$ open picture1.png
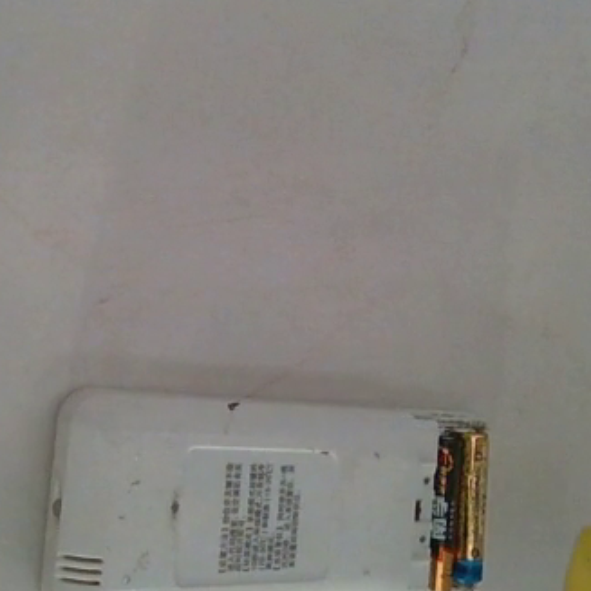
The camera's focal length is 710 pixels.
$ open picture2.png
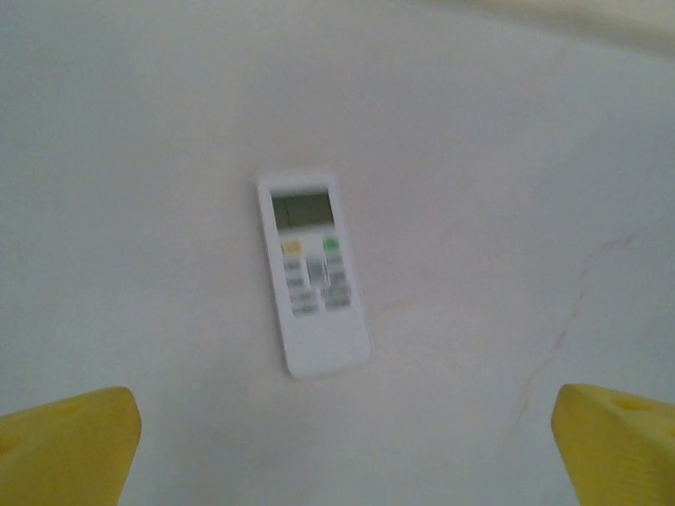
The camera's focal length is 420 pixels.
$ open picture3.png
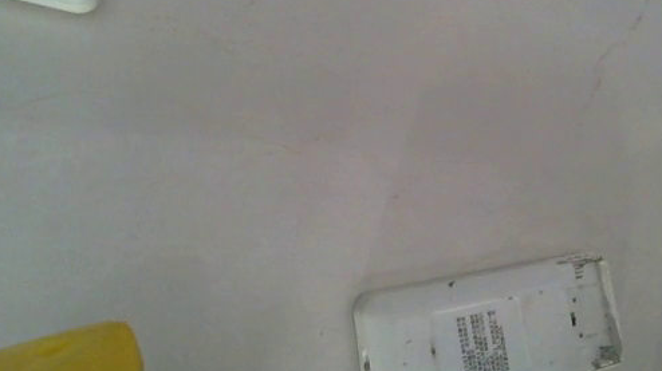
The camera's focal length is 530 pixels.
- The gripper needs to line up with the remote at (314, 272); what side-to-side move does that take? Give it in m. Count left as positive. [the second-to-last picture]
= +0.018
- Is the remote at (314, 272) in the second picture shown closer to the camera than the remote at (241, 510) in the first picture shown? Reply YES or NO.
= NO
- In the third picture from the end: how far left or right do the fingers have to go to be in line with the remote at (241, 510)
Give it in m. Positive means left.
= -0.006
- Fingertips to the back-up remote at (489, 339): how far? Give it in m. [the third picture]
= 0.132
